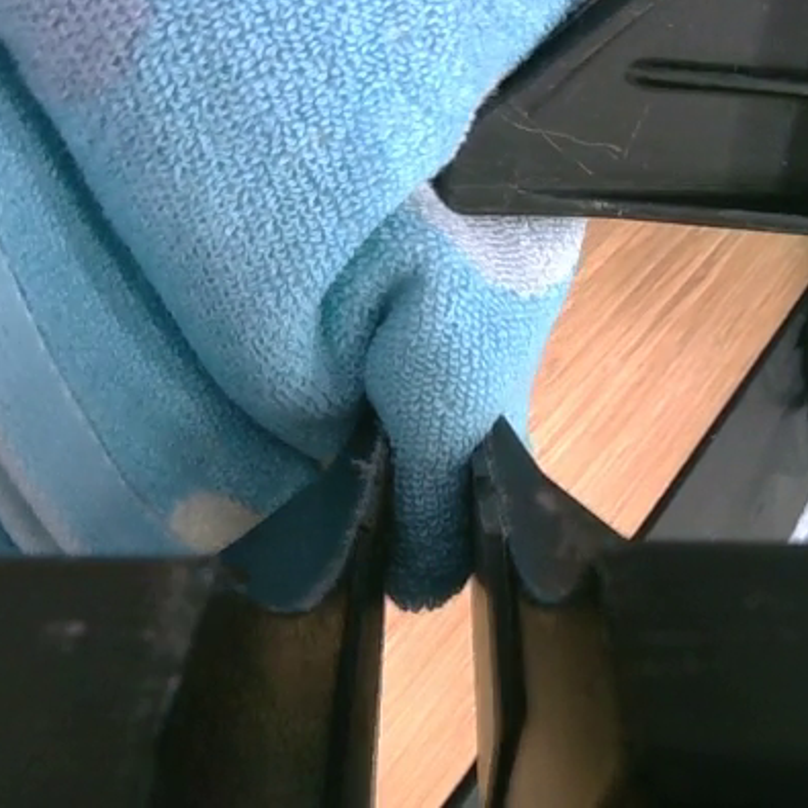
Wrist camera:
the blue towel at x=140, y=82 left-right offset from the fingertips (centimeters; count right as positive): -3.6
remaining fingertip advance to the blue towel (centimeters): 0.7
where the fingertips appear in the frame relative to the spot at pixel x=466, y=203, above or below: below
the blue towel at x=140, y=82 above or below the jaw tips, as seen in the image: above
